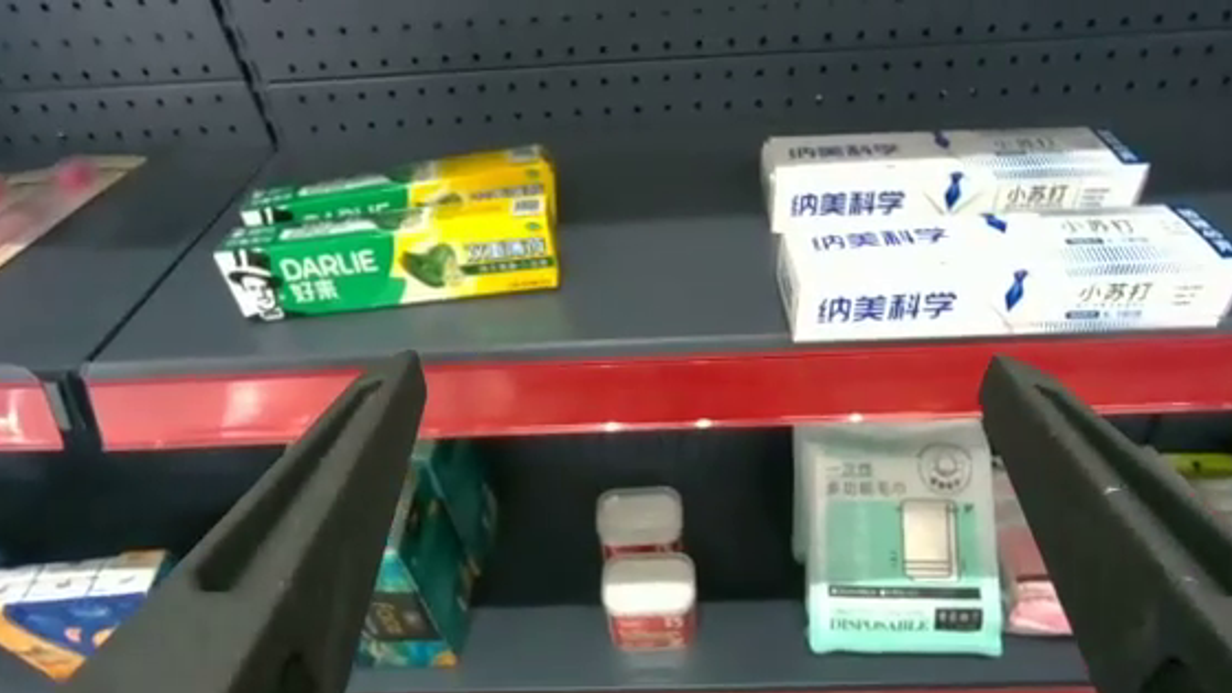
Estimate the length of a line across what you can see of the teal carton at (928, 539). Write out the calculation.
Actual size ≈ 17.5 cm
Edge pixels: (806, 545), (995, 536)
Size in pixels = √((995 - 806)² + (545 - 536)²) = 189 px
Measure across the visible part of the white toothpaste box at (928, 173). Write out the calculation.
Actual size ≈ 21.8 cm
Edge pixels: (765, 186), (1140, 158)
Size in pixels = √((1140 - 765)² + (186 - 158)²) = 376 px
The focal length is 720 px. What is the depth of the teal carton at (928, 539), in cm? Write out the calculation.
Depth = focal length · actual size / size in pixels = 720 · 17.5 / 189 = 66.7 cm
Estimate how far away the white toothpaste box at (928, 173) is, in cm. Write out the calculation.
Depth = focal length · actual size / size in pixels = 720 · 21.8 / 376 = 41.7 cm
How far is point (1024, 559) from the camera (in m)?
0.69
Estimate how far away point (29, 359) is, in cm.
39.3
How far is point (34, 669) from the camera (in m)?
0.67
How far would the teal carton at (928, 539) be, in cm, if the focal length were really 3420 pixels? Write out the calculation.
Depth = focal length · actual size / size in pixels = 3420 · 17.5 / 189 = 316.7 cm
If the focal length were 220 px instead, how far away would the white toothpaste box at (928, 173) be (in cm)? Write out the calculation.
Depth = focal length · actual size / size in pixels = 220 · 21.8 / 376 = 12.8 cm
